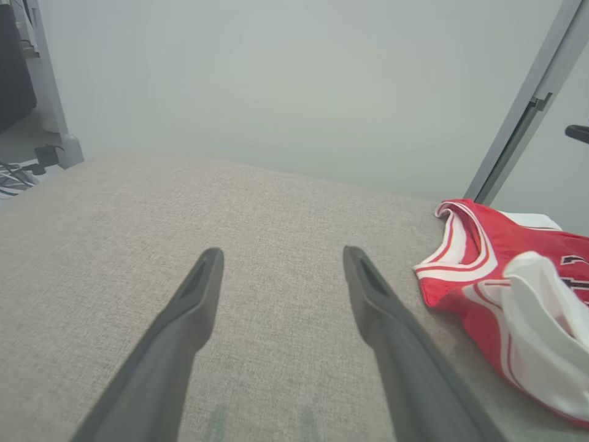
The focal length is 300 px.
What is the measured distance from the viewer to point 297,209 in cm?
33.1

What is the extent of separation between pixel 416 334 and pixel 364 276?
0.076ft

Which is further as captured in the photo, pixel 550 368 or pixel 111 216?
pixel 111 216

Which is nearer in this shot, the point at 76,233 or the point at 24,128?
the point at 76,233

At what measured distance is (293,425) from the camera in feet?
0.504

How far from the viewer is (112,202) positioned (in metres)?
0.301

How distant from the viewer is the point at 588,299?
0.802 ft

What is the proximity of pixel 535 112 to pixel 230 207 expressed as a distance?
635 millimetres

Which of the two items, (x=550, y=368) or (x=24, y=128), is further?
(x=24, y=128)

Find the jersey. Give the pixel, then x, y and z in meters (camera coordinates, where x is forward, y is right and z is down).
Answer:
(516, 242), at (0.316, 0.234, 0.023)

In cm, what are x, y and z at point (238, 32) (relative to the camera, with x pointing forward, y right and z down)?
(57.3, -10.5, -35.5)

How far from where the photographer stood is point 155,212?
29.2 cm

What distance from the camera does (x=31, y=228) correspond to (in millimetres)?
256

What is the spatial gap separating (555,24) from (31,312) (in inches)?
31.63

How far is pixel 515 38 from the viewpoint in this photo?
525 millimetres

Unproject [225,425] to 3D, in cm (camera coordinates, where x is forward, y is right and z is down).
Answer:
(14.9, -3.6, 10.7)

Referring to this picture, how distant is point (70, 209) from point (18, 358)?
0.163 metres

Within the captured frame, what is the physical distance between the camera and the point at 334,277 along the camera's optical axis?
0.244 meters
